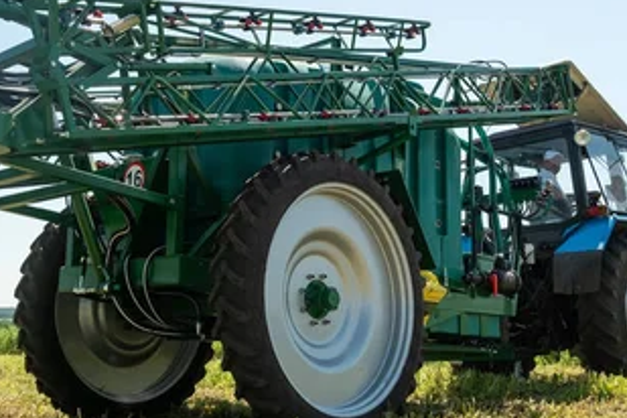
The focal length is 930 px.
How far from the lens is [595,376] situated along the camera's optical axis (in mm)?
8041

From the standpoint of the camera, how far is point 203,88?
17.5 feet

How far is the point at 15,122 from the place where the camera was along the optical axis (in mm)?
4363

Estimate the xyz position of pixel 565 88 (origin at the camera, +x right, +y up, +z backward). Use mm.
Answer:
(2289, 1100, -8440)

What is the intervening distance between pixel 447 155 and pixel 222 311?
121 inches

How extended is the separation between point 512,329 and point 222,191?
3.90 m

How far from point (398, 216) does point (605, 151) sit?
4.39 metres

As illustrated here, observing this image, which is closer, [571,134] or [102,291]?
[102,291]

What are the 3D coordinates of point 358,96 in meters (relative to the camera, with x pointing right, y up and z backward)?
(0.30, 0.75, -6.17)

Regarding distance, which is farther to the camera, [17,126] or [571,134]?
[571,134]

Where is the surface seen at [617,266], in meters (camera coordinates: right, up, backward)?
(2.72, -0.51, -8.35)

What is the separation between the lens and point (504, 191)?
8.38 metres

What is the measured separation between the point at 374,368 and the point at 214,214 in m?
1.39

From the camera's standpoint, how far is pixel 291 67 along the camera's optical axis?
5.99m

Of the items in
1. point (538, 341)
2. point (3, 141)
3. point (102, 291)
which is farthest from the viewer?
point (538, 341)

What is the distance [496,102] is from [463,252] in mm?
1266

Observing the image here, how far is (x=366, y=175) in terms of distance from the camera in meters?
5.71

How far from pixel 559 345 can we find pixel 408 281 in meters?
3.42

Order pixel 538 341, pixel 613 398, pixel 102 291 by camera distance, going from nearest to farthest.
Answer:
pixel 102 291
pixel 613 398
pixel 538 341

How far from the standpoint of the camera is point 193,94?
5393mm

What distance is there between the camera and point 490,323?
7.52 meters

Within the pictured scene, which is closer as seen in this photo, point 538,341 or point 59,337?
point 59,337

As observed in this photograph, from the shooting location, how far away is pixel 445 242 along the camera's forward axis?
23.2 feet
